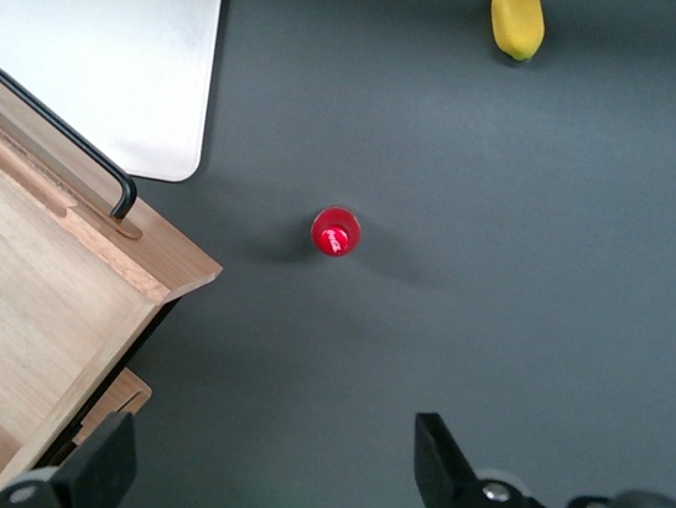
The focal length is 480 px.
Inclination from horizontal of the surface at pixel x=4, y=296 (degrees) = 4
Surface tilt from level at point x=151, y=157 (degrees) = 1
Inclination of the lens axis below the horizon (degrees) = 82
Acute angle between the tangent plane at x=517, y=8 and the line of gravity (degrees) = 83
